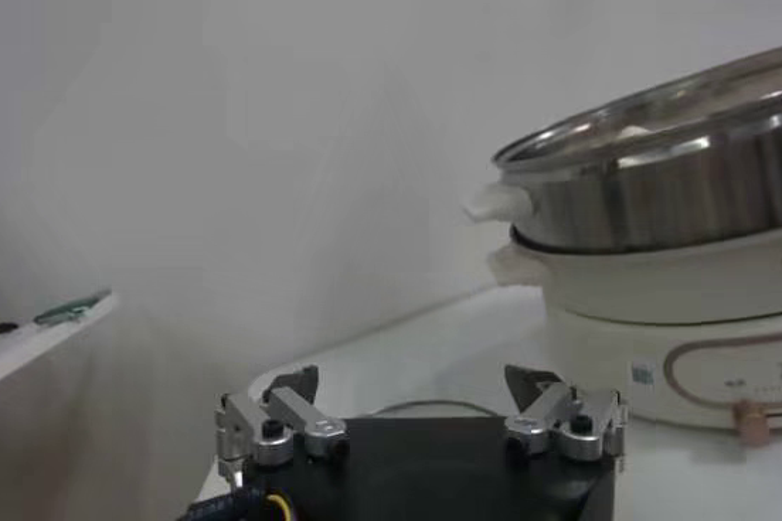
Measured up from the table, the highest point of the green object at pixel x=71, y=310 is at 216mm.
